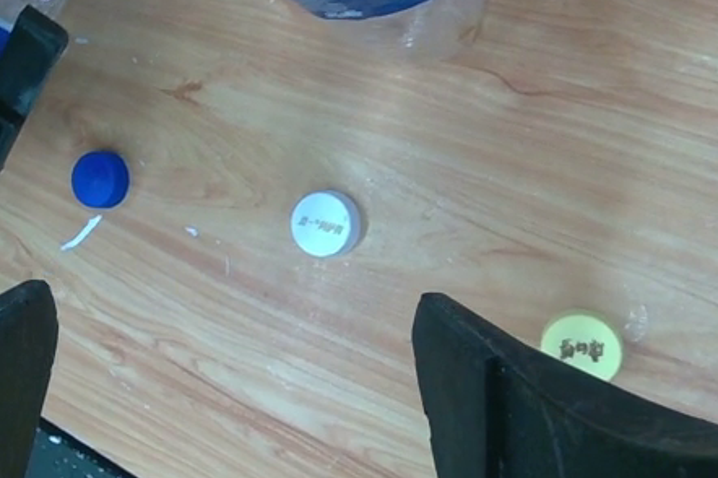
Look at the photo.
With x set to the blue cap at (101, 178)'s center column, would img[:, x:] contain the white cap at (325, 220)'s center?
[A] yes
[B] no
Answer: A
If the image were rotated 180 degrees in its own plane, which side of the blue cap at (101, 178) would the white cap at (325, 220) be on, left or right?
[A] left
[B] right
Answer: A
